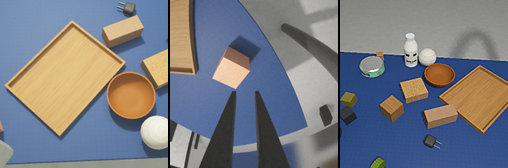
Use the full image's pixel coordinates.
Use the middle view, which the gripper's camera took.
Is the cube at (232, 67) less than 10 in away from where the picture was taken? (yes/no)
Yes.
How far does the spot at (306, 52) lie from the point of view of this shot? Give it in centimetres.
97.6
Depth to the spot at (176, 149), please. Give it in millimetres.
1078
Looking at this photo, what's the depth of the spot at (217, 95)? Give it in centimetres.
26.8
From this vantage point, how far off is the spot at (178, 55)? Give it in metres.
0.174
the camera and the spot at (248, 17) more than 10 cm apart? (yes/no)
Yes.
